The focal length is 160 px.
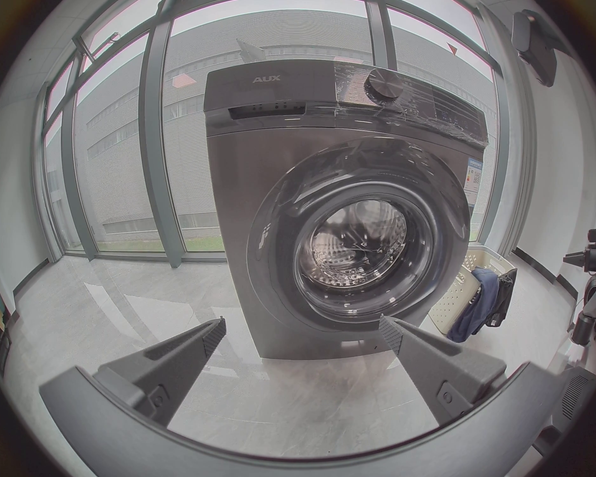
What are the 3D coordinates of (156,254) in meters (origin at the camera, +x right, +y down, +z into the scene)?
(-1.230, 0.139, 1.163)

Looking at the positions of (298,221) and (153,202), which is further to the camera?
(153,202)

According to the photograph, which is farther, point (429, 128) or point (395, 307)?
point (395, 307)

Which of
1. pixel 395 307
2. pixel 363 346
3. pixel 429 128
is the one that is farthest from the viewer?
pixel 363 346

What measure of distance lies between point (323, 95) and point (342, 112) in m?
0.038

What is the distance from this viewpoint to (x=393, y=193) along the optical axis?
10.56 inches

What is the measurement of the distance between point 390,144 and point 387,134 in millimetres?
17

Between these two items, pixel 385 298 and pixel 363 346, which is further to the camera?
pixel 363 346

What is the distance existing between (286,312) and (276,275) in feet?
0.371

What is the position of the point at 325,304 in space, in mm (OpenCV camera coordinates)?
(70, 167, 394)

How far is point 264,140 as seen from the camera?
9.17 inches

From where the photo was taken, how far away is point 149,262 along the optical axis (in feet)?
3.718

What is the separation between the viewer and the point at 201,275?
1023 mm

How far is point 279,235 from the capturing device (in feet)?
0.939

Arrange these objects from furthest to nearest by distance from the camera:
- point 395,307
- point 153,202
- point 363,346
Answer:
point 153,202 > point 363,346 > point 395,307

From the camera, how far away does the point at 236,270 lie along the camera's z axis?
348 mm

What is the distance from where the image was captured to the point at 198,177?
95.7 centimetres

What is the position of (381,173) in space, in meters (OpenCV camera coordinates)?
(0.144, -0.112, 0.255)

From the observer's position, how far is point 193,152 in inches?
34.87

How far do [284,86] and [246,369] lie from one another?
0.802m

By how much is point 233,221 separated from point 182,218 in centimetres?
108.6

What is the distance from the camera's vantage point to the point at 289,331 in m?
0.443

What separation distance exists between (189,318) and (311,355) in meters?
0.628
